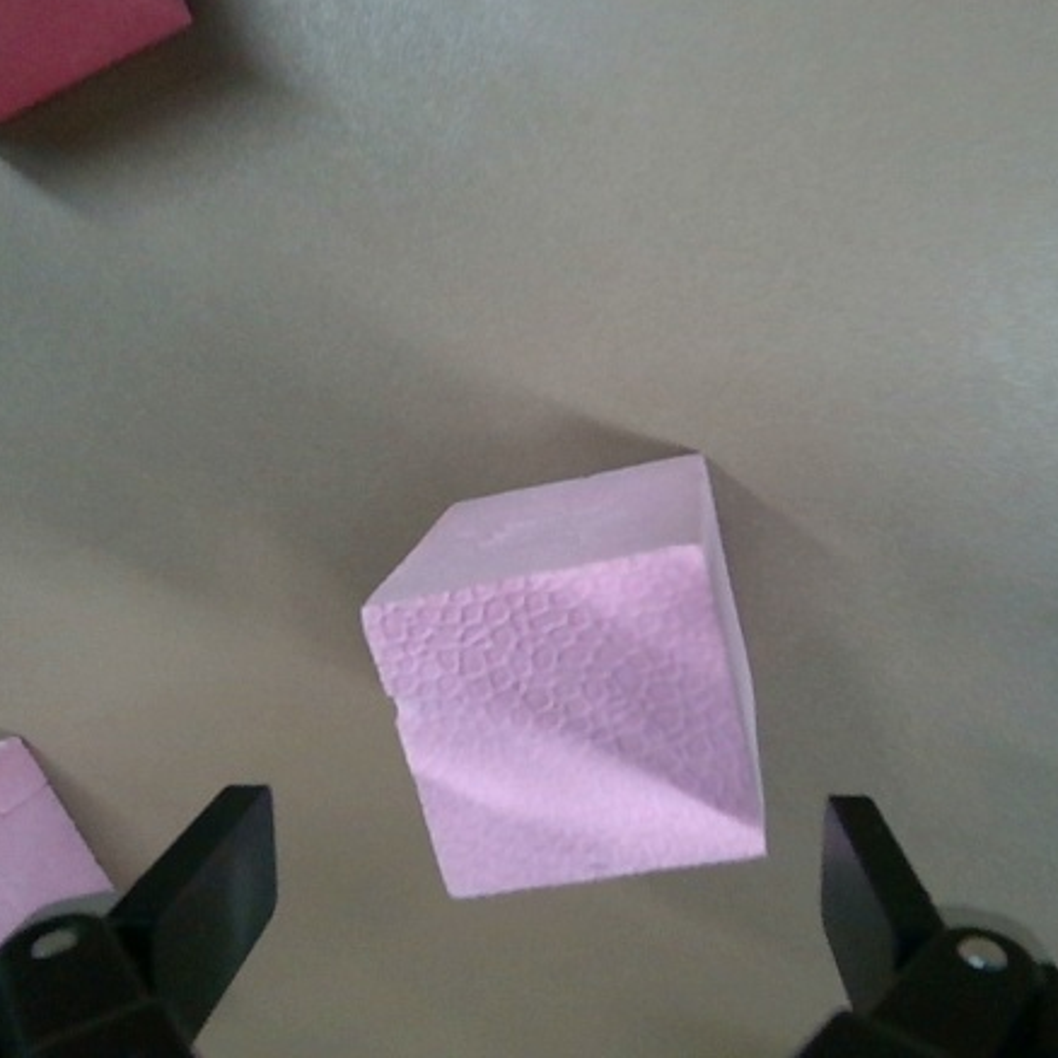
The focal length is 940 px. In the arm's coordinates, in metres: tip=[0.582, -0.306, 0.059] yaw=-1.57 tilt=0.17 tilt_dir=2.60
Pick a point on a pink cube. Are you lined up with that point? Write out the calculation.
Pink cube: at (568, 708)
Where the gripper would land: (552, 834)
Gap right in the image ≈ 0.004 m
Gap up in the image ≈ 0.025 m
Image right, in the arm's axes = (cos(yaw), sin(yaw)) = (cos(-1.57), sin(-1.57)) = (0.001, -1.000)
Image up, in the arm's axes = (-sin(yaw), cos(yaw)) = (1.000, 0.001)
Move = gap right · image right + gap up · image up = 0.004 · (0.001, -1.000) + 0.025 · (1.000, 0.001) = (0.025, -0.004) m
New position = tip + move = (0.582, -0.306) + (0.025, -0.004) = (0.607, -0.310) m
Distance to move = √(0.025² + (-0.004)²) = 0.025 m
Lined up (within 0.02 m)? 0.025 ≥ 0.02, so no
